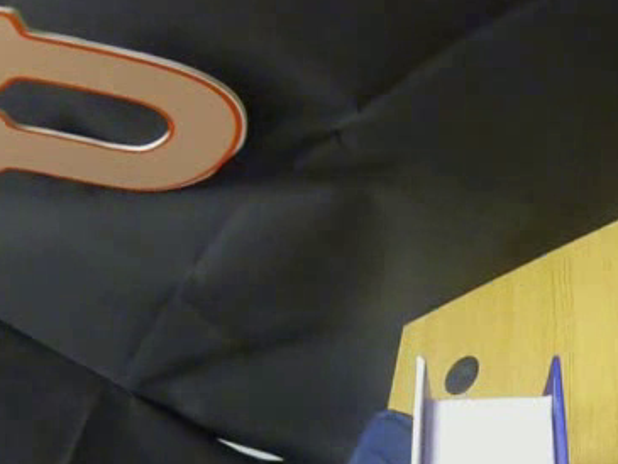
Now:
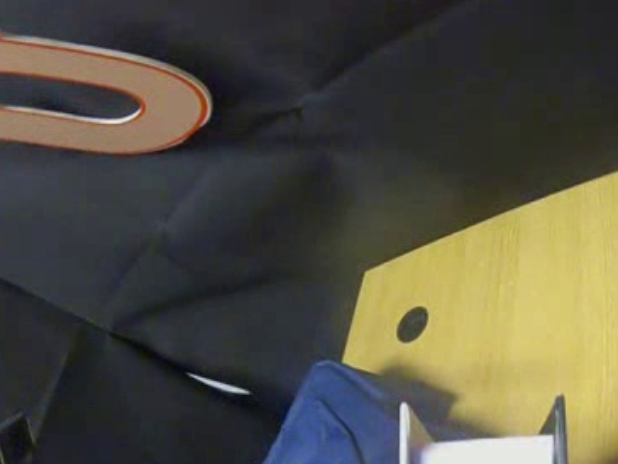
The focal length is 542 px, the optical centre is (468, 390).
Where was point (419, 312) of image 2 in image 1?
[467, 362]
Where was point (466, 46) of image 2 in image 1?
[518, 58]
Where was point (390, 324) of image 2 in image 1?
[436, 377]
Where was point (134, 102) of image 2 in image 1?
[163, 122]
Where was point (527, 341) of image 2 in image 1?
[590, 378]
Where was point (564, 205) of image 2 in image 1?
[617, 237]
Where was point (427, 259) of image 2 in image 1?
[473, 306]
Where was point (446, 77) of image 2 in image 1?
[496, 94]
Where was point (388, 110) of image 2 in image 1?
[435, 134]
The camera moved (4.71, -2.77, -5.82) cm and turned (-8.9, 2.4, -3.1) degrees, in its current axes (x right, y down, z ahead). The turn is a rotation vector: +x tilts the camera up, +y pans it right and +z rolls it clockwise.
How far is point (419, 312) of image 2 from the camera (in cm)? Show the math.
Match in image 1: (467, 362)
Lens distortion: too large to triangulate
Depth by eye ≈ 74.2 cm
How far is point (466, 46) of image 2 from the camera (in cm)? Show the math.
Match in image 1: (518, 58)
Lens distortion: too large to triangulate
Depth by eye ≈ 37.6 cm
